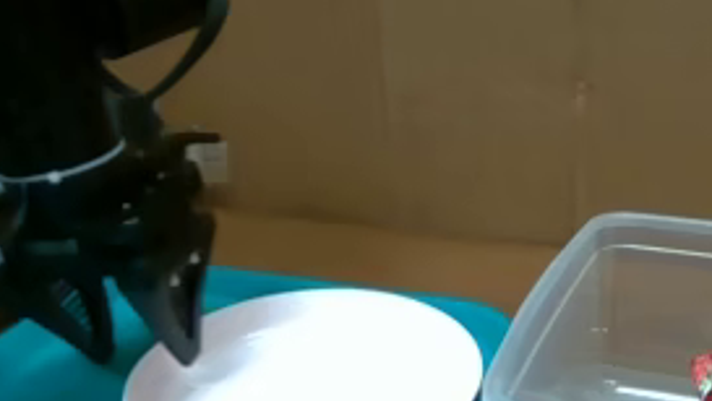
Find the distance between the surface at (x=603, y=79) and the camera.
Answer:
579 millimetres
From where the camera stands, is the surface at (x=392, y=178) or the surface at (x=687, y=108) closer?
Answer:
the surface at (x=687, y=108)
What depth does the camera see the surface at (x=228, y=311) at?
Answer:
521 millimetres
